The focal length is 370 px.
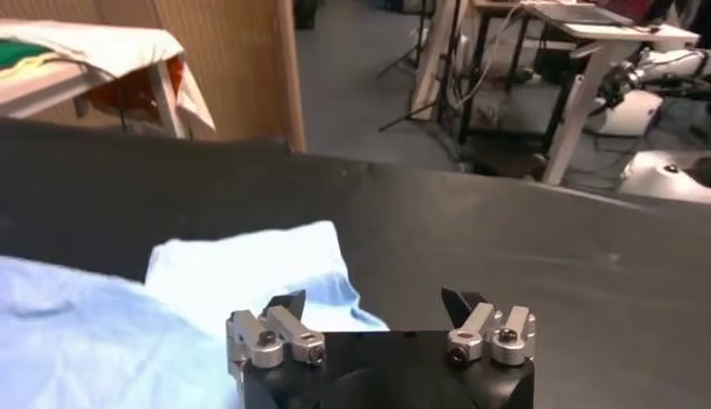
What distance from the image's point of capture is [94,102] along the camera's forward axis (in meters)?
1.124

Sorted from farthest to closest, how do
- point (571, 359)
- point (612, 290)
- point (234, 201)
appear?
point (234, 201), point (612, 290), point (571, 359)

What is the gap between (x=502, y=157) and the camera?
2.027 m

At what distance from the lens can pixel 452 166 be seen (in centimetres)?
201.9

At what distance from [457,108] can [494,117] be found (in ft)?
1.717

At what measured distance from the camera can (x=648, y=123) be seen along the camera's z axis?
2224mm

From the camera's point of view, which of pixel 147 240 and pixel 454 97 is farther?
pixel 454 97

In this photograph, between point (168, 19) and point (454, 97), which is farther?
point (454, 97)

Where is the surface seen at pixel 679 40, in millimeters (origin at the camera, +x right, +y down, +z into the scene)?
(948, -502, 1070)

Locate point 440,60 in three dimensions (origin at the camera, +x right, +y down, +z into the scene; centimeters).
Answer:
(48.3, -87.9, 213.1)

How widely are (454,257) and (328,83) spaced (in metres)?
2.953

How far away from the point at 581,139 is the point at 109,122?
2490mm

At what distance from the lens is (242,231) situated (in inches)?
13.96

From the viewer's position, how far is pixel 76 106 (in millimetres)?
1174

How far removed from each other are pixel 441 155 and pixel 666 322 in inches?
75.03

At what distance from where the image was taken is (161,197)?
1.293 ft

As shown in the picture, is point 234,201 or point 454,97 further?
point 454,97

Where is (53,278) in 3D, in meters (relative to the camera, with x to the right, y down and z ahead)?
(-0.253, 0.056, 0.302)

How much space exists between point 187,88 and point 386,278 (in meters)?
1.060

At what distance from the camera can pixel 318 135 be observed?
2.326m

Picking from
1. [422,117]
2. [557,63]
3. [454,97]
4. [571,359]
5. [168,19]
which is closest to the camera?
[571,359]

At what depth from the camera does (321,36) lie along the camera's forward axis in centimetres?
426.7

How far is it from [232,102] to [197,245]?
168.5 cm
